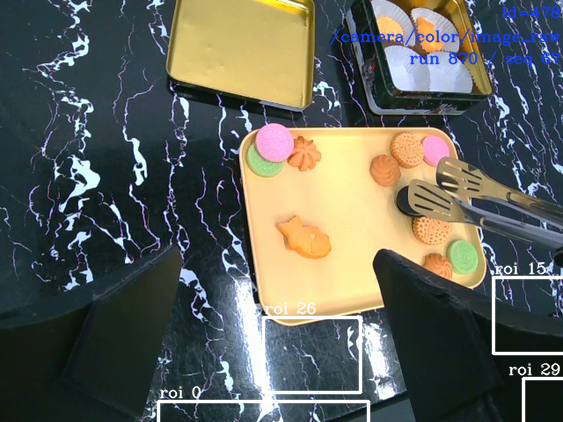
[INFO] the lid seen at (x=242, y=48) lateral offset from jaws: Left 51 millimeters.
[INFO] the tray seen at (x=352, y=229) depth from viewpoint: 410 millimeters.
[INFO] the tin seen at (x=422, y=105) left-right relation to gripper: Right.
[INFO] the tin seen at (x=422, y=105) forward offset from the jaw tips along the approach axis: 322 millimeters.
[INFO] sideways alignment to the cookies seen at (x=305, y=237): Right 25 millimeters.
